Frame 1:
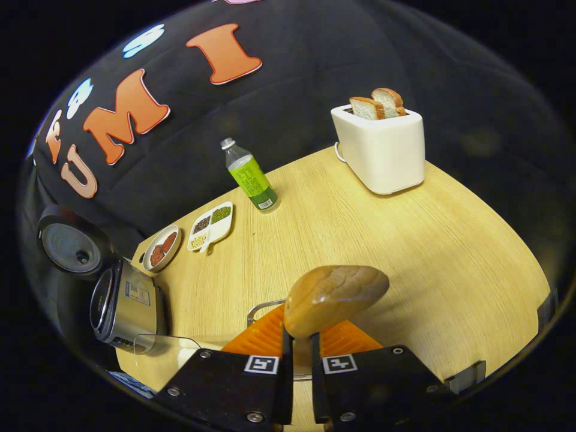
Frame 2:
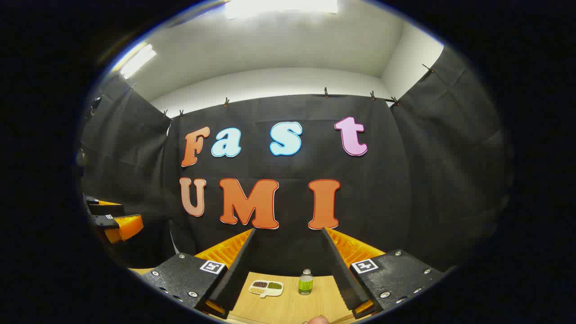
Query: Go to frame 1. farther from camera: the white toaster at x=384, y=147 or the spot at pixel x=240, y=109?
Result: The more distant is the spot at pixel x=240, y=109.
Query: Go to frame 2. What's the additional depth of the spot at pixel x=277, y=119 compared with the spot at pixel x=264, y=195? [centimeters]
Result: Just about 14.6 cm.
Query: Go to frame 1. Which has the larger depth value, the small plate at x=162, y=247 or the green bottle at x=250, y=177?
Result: the small plate
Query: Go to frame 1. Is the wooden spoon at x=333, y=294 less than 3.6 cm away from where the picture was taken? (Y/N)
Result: N
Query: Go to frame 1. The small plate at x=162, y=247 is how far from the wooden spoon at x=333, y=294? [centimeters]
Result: They're about 65.1 cm apart.
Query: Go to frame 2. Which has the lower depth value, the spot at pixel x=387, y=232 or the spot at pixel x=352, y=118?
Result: The nearer one is the spot at pixel x=387, y=232.
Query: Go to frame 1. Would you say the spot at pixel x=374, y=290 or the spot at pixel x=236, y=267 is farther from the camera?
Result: The spot at pixel x=236, y=267, it's more distant.
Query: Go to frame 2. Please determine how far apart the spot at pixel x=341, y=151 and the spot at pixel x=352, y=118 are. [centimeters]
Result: ~30.7 cm
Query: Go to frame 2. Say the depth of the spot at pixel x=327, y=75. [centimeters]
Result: Roughly 199.7 cm.
